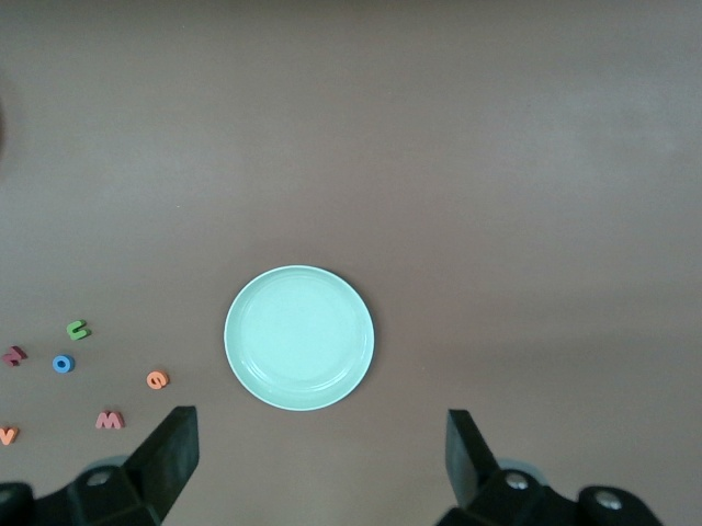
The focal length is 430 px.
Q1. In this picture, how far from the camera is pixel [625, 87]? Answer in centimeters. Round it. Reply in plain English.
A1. Pixel [625, 87] sits about 54 cm away.

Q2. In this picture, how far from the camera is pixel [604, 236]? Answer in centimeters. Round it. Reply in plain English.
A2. Pixel [604, 236] sits about 56 cm away.

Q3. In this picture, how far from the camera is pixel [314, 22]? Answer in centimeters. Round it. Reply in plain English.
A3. Pixel [314, 22] sits about 53 cm away.

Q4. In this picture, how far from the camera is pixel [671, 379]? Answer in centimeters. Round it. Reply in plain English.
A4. Pixel [671, 379] sits about 58 cm away.

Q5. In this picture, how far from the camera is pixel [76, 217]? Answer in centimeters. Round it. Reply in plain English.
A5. Pixel [76, 217] sits about 57 cm away.

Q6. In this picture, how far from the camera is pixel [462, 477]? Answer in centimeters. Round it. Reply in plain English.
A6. Pixel [462, 477] sits about 13 cm away.

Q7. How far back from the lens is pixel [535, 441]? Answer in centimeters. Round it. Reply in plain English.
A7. Around 59 cm.

